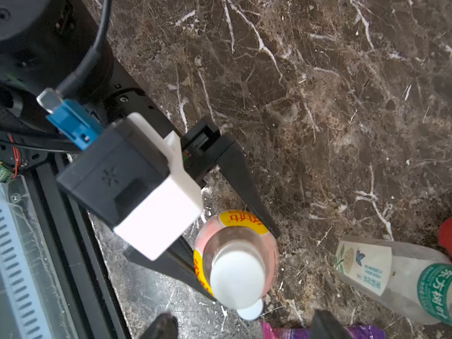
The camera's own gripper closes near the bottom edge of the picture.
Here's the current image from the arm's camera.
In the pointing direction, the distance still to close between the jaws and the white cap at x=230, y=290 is 3.6 centimetres.
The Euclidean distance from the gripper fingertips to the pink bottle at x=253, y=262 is 4.2 centimetres.
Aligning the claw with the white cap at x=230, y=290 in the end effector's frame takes 0.9 centimetres left and 2.2 centimetres down.
